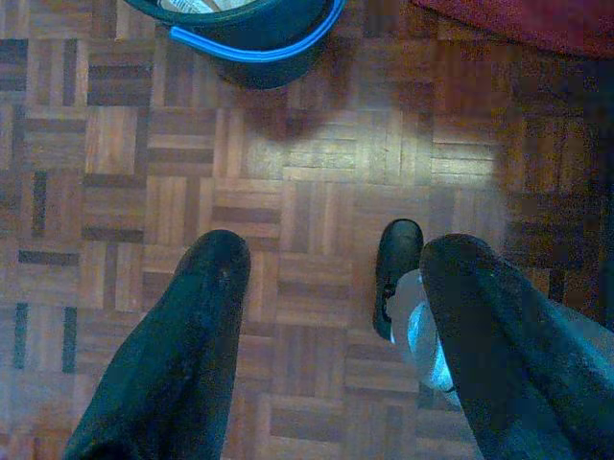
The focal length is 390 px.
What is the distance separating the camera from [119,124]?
685 mm

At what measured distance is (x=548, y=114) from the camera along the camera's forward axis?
2.018 ft

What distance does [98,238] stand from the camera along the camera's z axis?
693 millimetres

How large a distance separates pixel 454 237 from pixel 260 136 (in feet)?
1.965

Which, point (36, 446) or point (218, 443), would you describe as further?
point (36, 446)

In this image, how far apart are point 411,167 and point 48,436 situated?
2.652 ft

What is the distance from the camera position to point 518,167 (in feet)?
2.036

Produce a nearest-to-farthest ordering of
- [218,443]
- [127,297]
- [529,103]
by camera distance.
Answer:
[218,443] < [529,103] < [127,297]

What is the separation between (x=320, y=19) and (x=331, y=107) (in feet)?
0.666

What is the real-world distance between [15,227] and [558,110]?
96.0cm

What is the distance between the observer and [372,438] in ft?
2.128

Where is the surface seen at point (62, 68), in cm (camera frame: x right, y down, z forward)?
(-44.1, -28.9, 69.2)

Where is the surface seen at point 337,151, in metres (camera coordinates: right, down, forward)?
(0.047, -0.129, 0.648)

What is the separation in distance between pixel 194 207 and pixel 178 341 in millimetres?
641

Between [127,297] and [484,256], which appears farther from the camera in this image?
[127,297]

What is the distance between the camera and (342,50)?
64.6 cm

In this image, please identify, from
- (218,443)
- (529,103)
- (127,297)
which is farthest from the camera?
(127,297)

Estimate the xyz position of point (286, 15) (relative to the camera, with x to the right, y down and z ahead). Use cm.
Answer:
(-2.3, -21.6, 39.0)

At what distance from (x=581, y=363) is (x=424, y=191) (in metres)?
0.600

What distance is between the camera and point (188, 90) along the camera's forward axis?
674 mm

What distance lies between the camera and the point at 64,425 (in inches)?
27.82

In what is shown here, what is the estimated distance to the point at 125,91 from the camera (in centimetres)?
68.3
